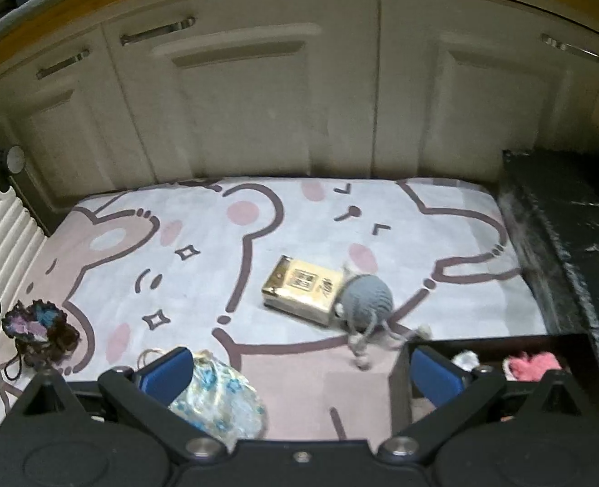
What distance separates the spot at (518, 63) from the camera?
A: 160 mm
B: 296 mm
B: 296 mm
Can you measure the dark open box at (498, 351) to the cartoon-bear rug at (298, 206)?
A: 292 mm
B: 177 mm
A: 292 mm
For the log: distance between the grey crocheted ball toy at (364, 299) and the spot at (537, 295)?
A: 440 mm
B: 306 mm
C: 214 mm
C: 214 mm
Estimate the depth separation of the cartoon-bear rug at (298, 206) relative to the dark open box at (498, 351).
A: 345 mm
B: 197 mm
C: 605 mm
B: 197 mm
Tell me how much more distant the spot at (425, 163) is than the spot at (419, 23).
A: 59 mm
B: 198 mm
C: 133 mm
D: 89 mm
C: 133 mm
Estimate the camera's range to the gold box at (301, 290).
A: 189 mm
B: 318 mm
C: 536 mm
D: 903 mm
B: 318 mm
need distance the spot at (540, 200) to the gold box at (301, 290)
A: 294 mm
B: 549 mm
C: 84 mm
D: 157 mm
A: 294 mm
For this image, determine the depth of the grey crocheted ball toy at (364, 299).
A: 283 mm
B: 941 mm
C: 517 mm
A: 283 mm
